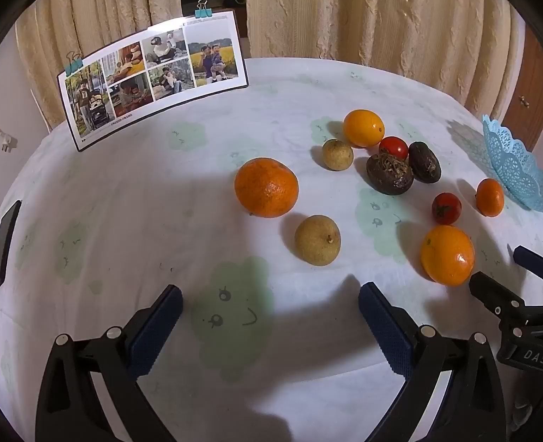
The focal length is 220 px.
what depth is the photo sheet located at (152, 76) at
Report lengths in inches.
Around 9.1 in
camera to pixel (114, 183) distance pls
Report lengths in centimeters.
Around 17.4 cm
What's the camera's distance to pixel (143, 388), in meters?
Around 0.078 m
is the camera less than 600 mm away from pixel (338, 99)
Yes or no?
Yes
